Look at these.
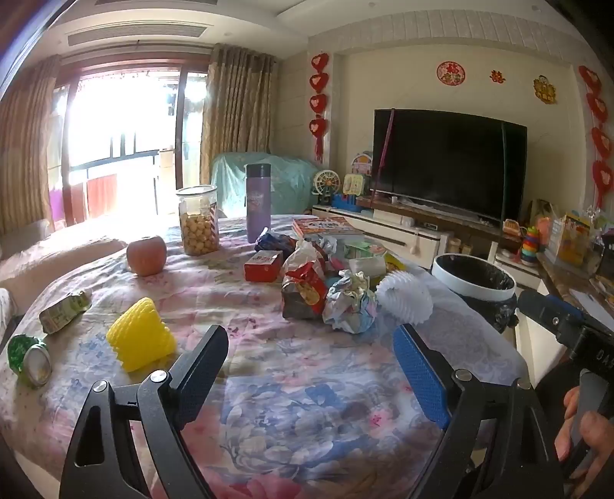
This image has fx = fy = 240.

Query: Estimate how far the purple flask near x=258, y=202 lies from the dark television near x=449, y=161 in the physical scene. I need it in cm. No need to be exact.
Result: 136 centimetres
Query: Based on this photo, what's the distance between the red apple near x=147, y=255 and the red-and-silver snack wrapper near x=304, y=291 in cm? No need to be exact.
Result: 29 centimetres
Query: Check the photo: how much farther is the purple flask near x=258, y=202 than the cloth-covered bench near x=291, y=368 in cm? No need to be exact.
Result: 32 centimetres
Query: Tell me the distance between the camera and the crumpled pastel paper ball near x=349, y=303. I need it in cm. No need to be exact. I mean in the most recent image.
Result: 26 centimetres
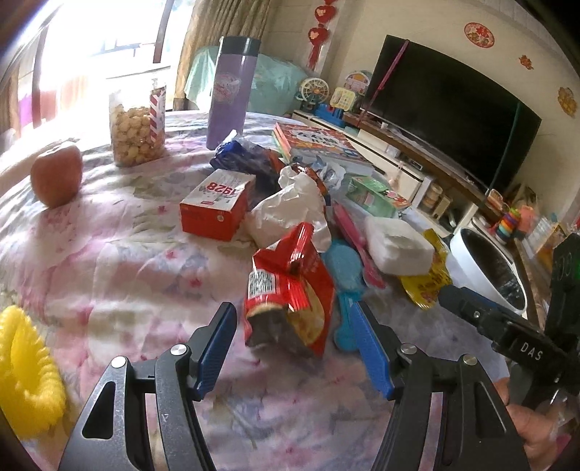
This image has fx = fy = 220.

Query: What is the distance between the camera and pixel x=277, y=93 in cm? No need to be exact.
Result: 132 centimetres
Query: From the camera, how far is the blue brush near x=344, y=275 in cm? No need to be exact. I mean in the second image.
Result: 19 centimetres
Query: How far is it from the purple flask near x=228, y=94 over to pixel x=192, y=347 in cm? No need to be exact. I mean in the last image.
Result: 32 centimetres
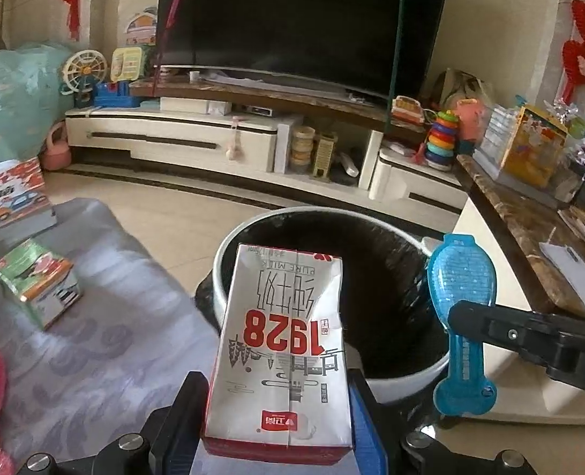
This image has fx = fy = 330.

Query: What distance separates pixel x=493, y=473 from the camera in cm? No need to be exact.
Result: 6 centimetres
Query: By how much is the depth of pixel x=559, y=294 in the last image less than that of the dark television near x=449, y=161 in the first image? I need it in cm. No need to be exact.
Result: 88 centimetres
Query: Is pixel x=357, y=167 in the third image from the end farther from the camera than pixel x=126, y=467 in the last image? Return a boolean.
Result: true
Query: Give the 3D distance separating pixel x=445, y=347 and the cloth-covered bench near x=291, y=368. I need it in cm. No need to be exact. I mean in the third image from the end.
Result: 18 centimetres
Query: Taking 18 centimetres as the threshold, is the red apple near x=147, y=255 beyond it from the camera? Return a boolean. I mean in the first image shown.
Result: true
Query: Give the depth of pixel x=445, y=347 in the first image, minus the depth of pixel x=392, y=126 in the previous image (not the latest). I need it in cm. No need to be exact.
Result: -98 centimetres
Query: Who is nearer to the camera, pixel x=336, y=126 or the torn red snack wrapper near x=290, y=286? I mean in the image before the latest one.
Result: the torn red snack wrapper near x=290, y=286
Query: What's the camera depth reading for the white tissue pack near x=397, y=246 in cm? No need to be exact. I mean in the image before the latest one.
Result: 19 centimetres
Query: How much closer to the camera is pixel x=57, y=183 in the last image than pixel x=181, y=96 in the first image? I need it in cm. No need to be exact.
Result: 26 centimetres
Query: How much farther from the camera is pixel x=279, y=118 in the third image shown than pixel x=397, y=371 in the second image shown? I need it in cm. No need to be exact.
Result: 117 centimetres
